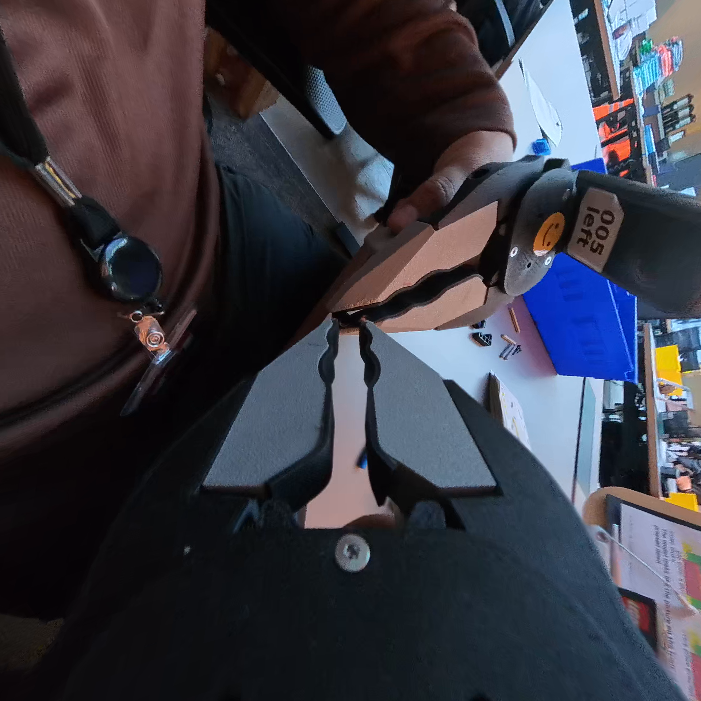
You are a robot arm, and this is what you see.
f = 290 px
Operator: the booklet at (512, 413) or the spot at pixel (228, 645) nearer to camera
Robot: The spot at pixel (228, 645)
Operator: I'm trying to figure out if the white table at (436, 352) or the blue bin at (580, 322) is closer to the camera. Which?
Robot: The white table
Operator: Need the farther of the spot at pixel (672, 462) and the spot at pixel (647, 599) from the camera.
Robot: The spot at pixel (672, 462)
Operator: I'd like the distance from the camera to the spot at pixel (487, 610). Give it in centimetres.
Robot: 4.3 centimeters
Operator: Find the distance between the booklet at (512, 413) and the white table at (436, 352). Give it in centimetres.
Robot: 15.0 centimeters
Operator: Any idea how far the spot at pixel (647, 599) is from the blue bin at (580, 322) in centimetres?
Robot: 32.4 centimeters
